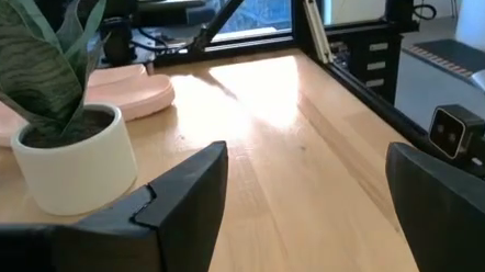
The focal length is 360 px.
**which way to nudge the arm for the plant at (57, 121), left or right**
left

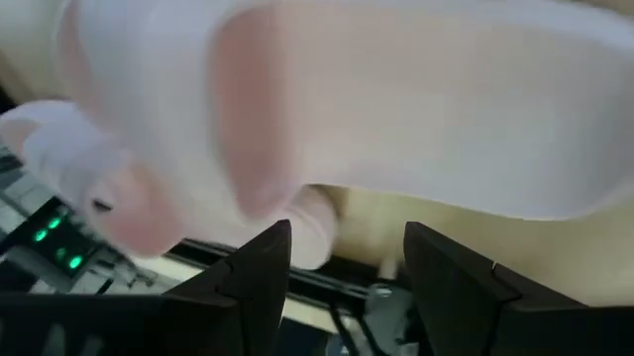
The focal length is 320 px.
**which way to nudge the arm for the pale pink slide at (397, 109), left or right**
right

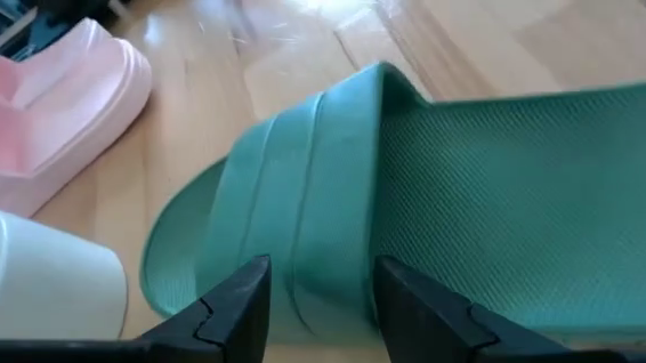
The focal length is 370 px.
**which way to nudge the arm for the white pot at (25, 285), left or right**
left

